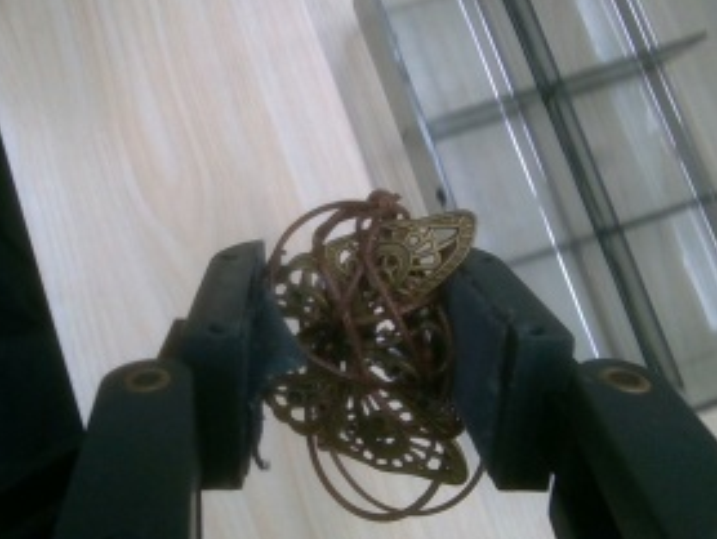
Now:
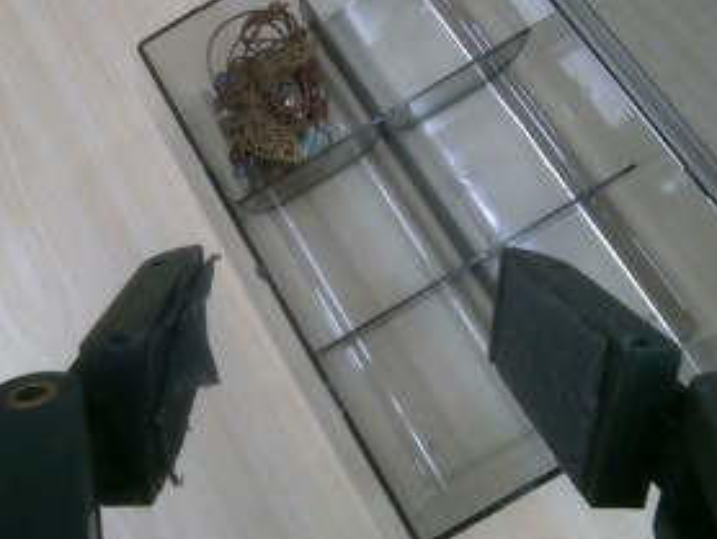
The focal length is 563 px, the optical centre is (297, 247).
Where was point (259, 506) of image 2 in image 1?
hidden
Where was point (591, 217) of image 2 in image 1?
[707, 219]
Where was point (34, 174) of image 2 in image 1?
[184, 52]
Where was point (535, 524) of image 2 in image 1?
hidden
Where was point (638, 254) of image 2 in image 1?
out of view
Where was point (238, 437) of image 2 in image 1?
hidden
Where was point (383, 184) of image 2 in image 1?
[527, 144]
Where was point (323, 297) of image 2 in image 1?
hidden
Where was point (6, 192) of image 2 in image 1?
[151, 63]
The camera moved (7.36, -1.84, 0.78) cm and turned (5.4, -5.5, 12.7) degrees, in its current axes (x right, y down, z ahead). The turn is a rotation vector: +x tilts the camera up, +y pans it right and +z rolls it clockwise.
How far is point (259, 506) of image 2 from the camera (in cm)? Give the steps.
Same point in image 1: hidden, so can't triangulate
Depth ≈ 20.1 cm
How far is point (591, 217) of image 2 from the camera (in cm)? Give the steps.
Same point in image 1: (707, 219)
Lens distortion: small
With the camera's turn undone = (707, 219) rotated by (-5.4, 5.5, -12.7) degrees = (780, 170)
Shift in x = 780 − 591 = 189 px
Pixels from centre = 780 − 297 = 483 px
Depth = (focal length × move right − pixels from centre × move ahead) ÷ shift = (563 × 7.36 − 483 × 0.78) ÷ 189 = (4143.68 − 376.74) ÷ 189 = 3766.94 ÷ 189 = 19.9 cm
